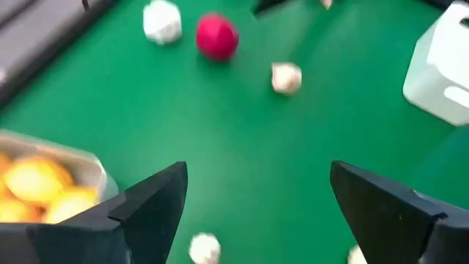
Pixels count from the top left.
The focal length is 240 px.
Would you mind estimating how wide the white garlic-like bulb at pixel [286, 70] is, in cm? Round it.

5

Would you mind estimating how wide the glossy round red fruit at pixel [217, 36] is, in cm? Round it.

6

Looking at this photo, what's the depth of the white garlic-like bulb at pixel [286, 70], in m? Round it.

0.37

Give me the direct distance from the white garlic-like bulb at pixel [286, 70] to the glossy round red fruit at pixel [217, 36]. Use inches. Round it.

5

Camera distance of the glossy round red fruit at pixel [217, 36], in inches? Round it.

14

